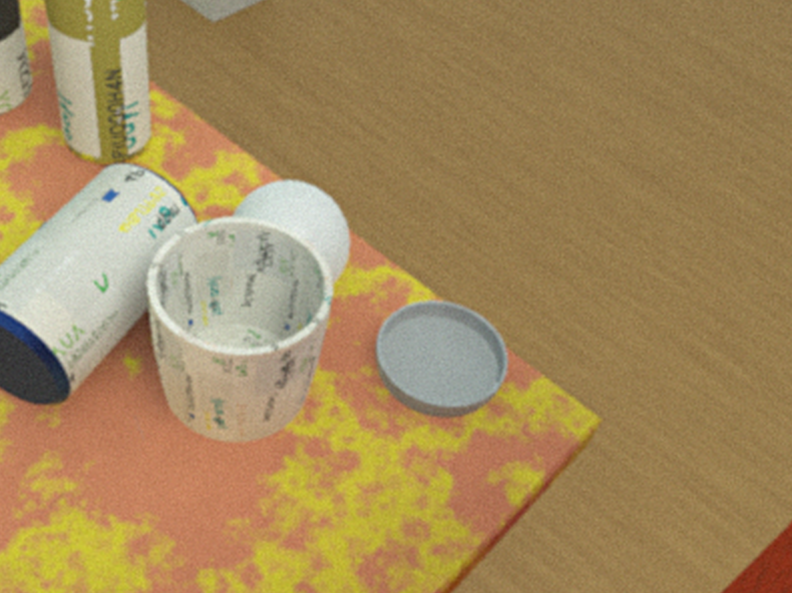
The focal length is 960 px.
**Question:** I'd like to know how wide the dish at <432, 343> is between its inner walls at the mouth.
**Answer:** around 6.8 centimetres

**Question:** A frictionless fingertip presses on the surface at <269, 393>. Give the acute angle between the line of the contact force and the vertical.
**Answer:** around 87 degrees

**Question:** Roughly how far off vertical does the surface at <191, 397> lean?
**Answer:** around 4 degrees

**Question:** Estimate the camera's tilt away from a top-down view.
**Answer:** around 42 degrees

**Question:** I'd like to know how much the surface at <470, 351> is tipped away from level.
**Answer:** around 0 degrees

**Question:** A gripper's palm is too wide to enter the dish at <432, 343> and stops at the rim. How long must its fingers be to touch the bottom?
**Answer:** around 1.0 centimetres

